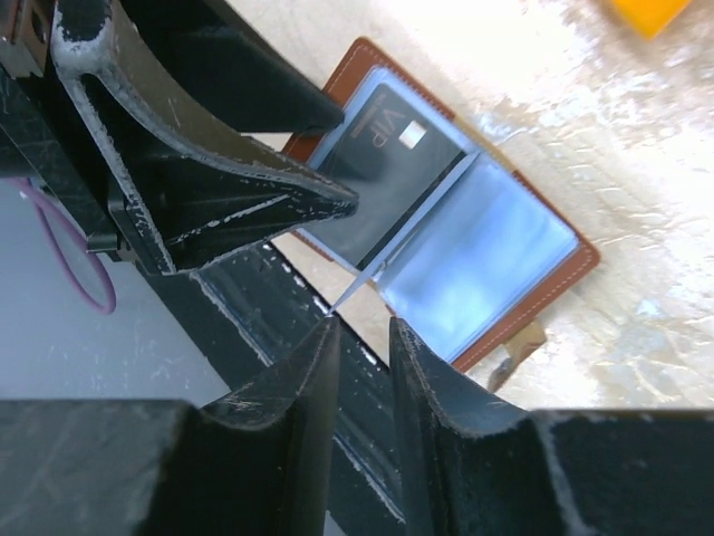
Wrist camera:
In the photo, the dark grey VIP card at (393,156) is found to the right of the gripper.
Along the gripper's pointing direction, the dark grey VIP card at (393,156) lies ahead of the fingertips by 99 mm.
